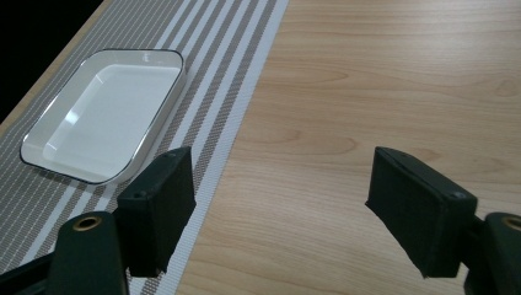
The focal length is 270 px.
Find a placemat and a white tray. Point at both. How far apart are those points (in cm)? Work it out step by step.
Placemat: at (221, 32), depth ≈ 29.4 cm
White tray: at (89, 138), depth ≈ 27.5 cm
Offset in the image plane ≈ 17.9 cm
Depth offset = 29.4 - 27.5 = 1.9 cm
Straight-line distance = √(offset in the image plane² + depth offset²) = √(17.9² + 1.9²) = 18.0 cm
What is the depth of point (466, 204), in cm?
6.5
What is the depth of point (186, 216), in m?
0.09
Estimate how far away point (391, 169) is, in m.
0.09
